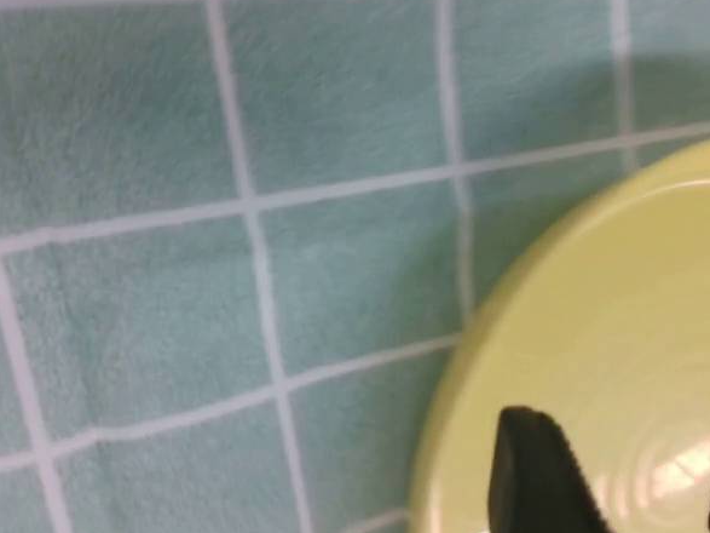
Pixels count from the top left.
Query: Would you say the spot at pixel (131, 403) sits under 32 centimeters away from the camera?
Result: Yes.
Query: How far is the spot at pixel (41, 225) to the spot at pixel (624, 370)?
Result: Somewhere around 160 millimeters.
